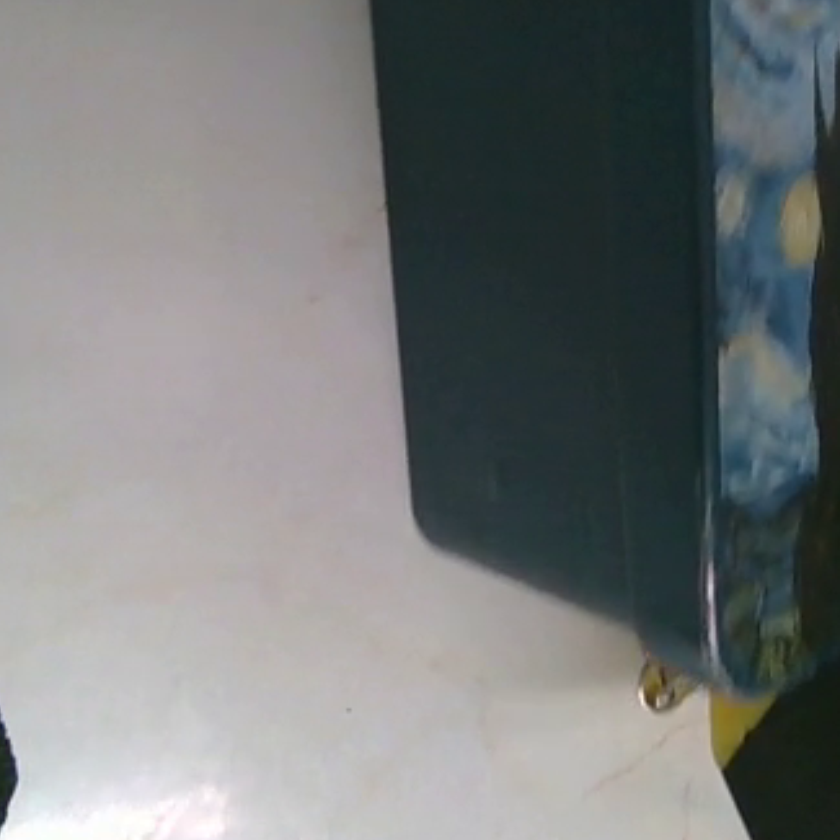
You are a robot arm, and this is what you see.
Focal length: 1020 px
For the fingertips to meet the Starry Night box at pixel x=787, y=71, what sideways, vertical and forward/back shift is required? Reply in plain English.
Relative to the gripper's fingertips, the Starry Night box is positioned 0.036 m to the right, 0.048 m up and 0.064 m forward.
